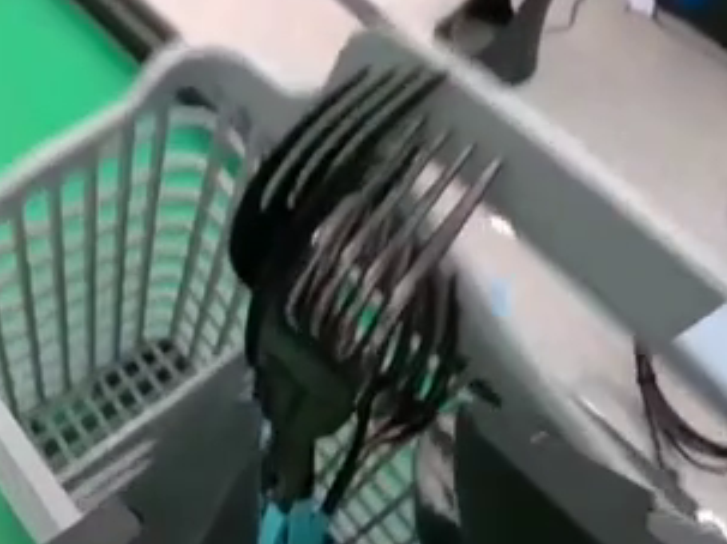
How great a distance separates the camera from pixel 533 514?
0.261 feet

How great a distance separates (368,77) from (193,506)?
102mm

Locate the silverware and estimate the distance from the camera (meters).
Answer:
[351,238], 0.140 meters

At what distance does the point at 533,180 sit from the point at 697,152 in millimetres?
1965

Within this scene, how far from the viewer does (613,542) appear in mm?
67

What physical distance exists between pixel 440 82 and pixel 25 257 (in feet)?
0.380

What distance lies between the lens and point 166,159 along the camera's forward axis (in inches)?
8.16

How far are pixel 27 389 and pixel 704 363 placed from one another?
203 millimetres

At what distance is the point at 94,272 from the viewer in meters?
0.224

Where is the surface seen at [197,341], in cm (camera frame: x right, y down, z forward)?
(-6.1, 2.6, 28.0)

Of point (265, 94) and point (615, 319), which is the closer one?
point (615, 319)

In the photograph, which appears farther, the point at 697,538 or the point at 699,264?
the point at 699,264

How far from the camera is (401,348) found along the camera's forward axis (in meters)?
0.140

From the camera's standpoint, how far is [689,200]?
71.92 inches

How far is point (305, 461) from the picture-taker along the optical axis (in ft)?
0.481

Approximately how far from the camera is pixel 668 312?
130 mm

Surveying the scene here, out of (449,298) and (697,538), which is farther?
(449,298)

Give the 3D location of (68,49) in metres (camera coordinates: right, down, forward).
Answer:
(-0.151, -0.114, 0.384)
